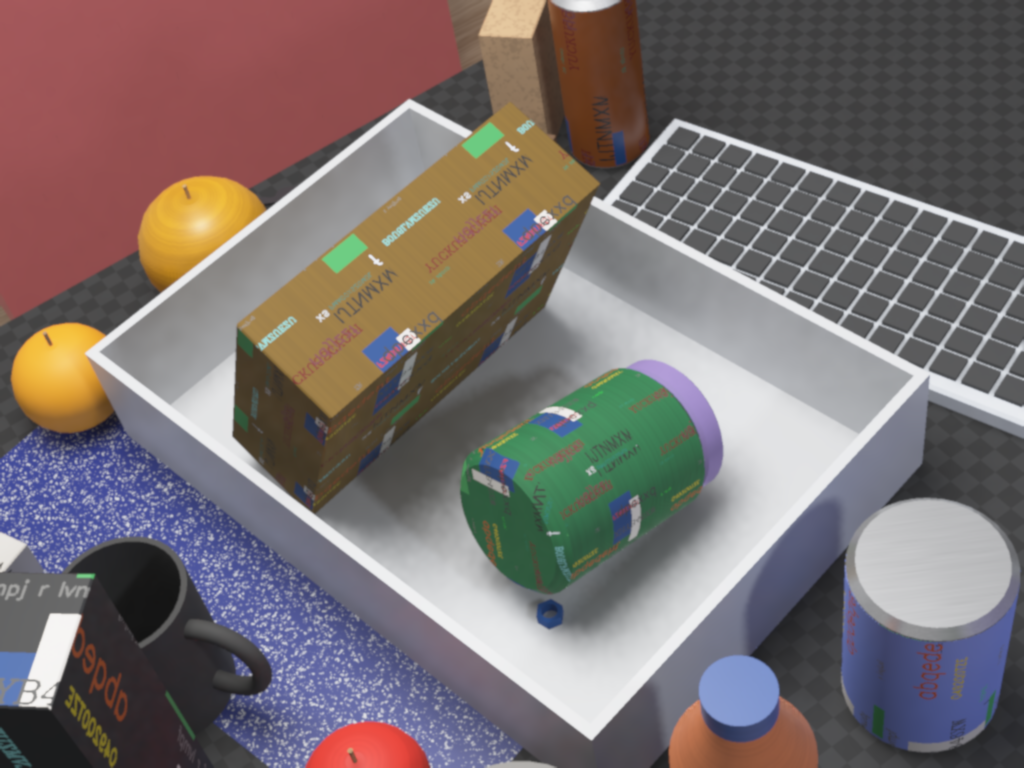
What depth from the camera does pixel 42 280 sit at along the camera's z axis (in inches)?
79.75

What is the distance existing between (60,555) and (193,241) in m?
0.200

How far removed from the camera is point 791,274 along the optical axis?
93.8 centimetres

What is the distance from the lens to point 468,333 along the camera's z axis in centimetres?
85.3

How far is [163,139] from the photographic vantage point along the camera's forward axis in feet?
6.578

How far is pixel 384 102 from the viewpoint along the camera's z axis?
7.157 feet

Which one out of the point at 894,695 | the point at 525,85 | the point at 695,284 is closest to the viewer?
the point at 894,695

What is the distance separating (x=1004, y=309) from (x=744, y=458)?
17.5 cm

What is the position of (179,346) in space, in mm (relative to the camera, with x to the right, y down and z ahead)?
(-196, -22, 941)

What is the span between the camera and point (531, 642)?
81.8 centimetres

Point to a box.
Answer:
(523, 61)

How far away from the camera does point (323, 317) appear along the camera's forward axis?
0.775m

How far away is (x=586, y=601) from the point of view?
0.829 m

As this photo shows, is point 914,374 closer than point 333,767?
No

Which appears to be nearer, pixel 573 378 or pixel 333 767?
pixel 333 767

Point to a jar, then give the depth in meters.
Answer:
(590, 474), 0.770 meters

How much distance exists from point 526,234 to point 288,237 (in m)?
0.211

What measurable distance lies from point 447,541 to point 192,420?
0.187m

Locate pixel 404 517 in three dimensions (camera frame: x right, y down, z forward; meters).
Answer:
(-0.059, 0.074, 0.880)
